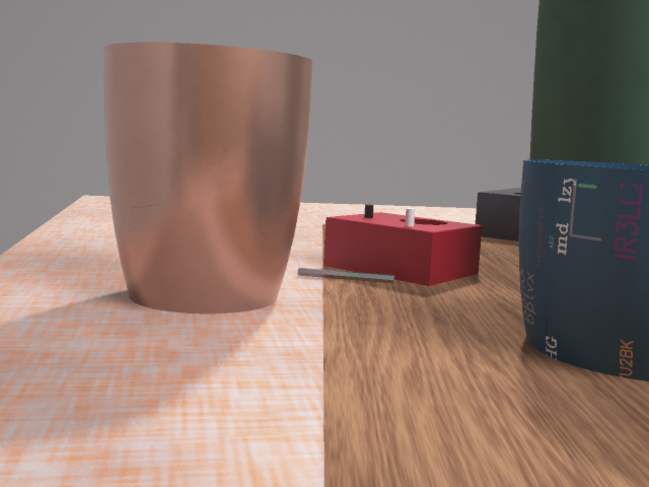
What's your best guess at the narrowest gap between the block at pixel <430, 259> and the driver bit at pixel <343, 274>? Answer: 0.7cm.
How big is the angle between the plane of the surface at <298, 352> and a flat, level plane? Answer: 0 degrees.
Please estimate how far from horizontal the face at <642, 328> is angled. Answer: 80 degrees.
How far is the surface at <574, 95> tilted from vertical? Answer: 2 degrees.
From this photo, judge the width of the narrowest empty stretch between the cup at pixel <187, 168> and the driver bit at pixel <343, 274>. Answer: 3.7cm.
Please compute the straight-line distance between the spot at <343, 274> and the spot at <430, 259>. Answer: 5.0cm.
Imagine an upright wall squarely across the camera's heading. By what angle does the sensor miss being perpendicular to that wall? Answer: 81 degrees.
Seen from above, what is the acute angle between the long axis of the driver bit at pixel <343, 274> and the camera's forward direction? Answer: 81 degrees.
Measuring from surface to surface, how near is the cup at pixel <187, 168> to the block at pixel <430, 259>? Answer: 6.9cm.
